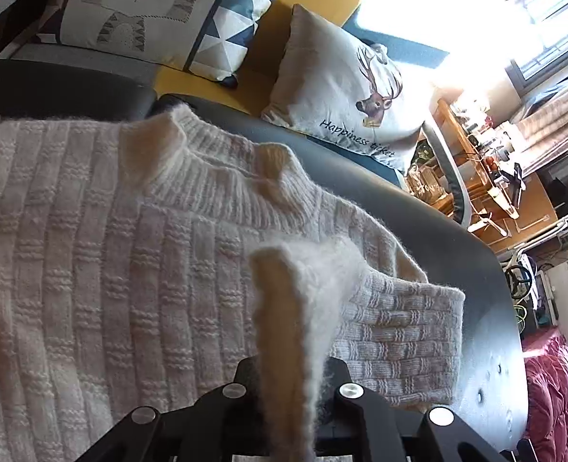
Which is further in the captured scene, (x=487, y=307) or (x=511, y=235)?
(x=511, y=235)

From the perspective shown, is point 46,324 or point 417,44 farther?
point 417,44

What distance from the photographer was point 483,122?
3.524ft

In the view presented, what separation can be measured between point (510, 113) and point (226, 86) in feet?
5.15

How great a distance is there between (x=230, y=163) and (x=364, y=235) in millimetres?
150

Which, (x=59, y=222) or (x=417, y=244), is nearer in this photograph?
(x=59, y=222)

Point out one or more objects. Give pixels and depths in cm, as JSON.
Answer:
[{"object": "cream knit sweater", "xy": [58, 255], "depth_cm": 13.2}]

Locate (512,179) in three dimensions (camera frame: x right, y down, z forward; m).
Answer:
(1.094, -0.277, 1.089)

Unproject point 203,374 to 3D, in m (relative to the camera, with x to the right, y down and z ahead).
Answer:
(-0.046, 0.080, 0.148)

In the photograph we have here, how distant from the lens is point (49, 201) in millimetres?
139

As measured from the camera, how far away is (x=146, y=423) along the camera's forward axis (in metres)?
0.06

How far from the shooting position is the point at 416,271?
308 millimetres

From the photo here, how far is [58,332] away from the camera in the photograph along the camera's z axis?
11.3 centimetres

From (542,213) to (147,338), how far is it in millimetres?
2441

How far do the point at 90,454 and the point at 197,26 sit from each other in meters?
0.65

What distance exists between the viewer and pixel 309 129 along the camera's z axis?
2.178 ft

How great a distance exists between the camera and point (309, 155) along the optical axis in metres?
0.32

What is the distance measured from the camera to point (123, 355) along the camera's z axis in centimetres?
12.9
